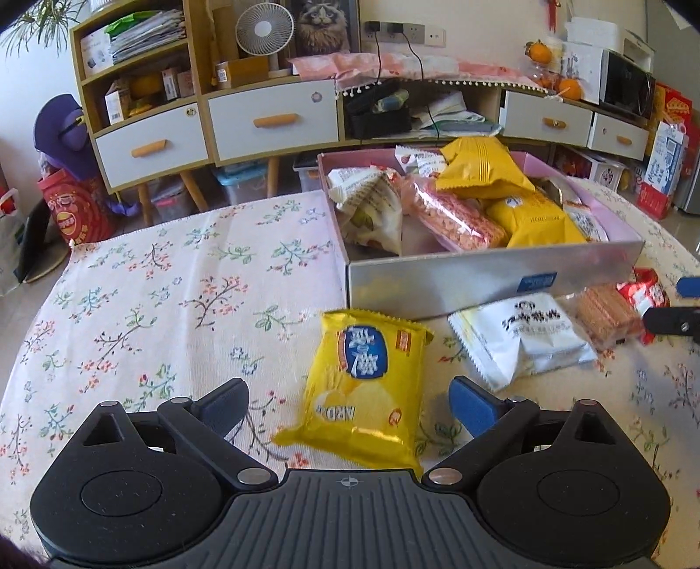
Input: How far is the flowered tablecloth at (145, 307) from me, looking through this camera in m?
Output: ~0.223 m
Input: Find the distance between the yellow snack pack at (365, 385) and the flowered tablecloth at (145, 307). I need it in m.
Output: ~0.191 m
Input: Can you see whether the yellow snack pack at (365, 385) or the spot at (162, 165) is farther from the camera?
Output: the spot at (162, 165)
Input: From this vantage point, how far off is the box at (460, 285) in m?
Output: ~0.182 m
Input: Depth reading at the white snack pack at (523, 335) in m?
Output: ~0.157 m
Input: What is the distance between the camera and the spot at (565, 380) in m?
Output: ~0.155 m
